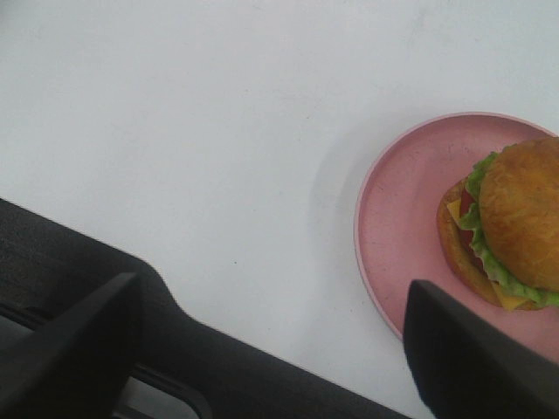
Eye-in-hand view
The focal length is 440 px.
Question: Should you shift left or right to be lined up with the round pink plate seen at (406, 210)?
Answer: Right

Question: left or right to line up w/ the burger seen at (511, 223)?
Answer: Right

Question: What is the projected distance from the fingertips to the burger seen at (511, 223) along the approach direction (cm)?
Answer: About 13.4 centimetres

